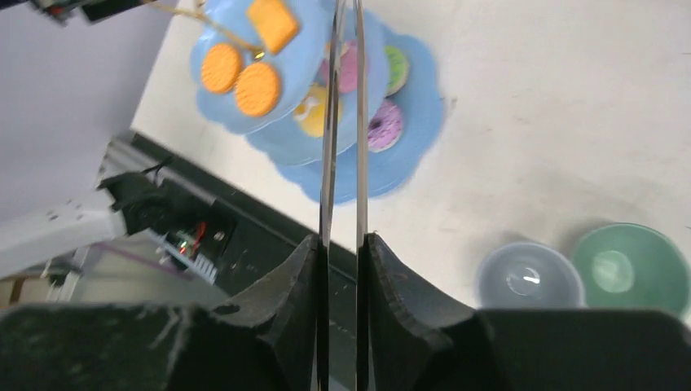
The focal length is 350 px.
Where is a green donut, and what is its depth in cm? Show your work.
Position in the image: (399, 64)
Endpoints: (396, 47), (398, 90)
Apparent size = √((398 - 396)² + (90 - 47)²) = 43 px
True size ≈ 5.3 cm
Depth = focal length × true size / apparent size = 350 × 5.3 / 43 = 43.1 cm
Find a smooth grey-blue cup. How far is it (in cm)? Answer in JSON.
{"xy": [526, 278], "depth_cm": 36.7}
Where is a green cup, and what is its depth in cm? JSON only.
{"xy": [629, 262], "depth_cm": 34.7}
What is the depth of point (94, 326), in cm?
3.3
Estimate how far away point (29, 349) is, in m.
0.031
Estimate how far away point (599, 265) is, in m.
0.359
